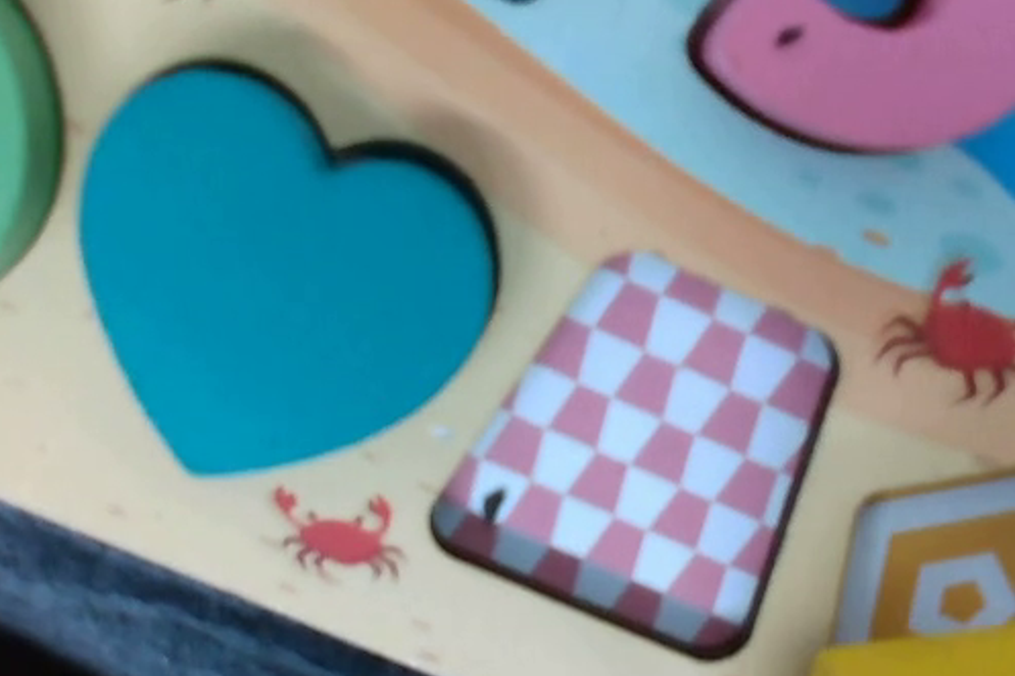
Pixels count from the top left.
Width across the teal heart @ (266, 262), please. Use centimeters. Approximately 3.3 cm.
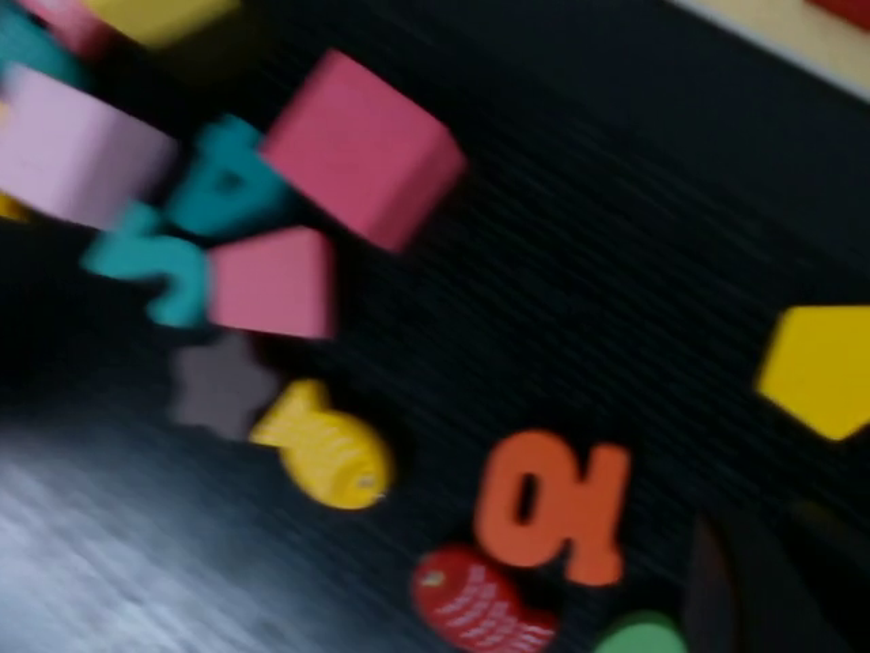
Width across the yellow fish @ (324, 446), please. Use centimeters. Approximately 3.0 cm.
